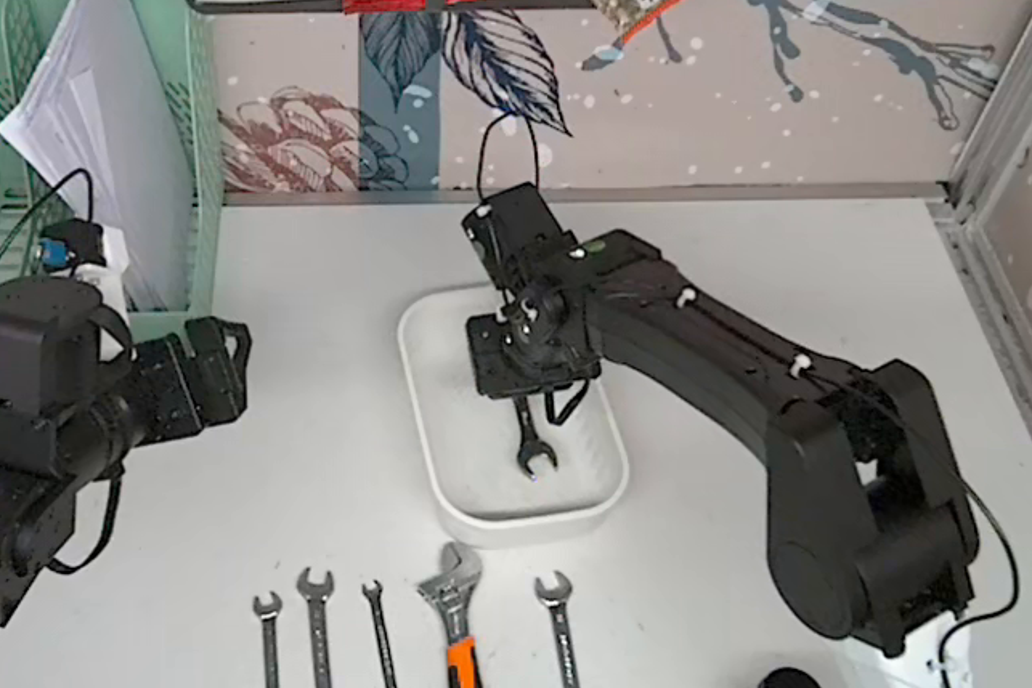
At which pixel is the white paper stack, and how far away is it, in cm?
(103, 109), 95.2 cm
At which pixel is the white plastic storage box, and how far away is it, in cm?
(472, 454), 102.0 cm
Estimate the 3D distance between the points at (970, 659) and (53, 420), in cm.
50.4
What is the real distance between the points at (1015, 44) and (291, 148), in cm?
72.6
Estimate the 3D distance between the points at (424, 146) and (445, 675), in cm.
57.1
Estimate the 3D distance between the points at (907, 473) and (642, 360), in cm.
16.4
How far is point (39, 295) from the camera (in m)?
0.62
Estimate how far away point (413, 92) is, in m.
1.20
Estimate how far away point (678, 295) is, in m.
0.71
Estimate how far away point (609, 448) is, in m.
0.97
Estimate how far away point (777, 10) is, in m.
1.14
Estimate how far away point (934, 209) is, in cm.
123.9
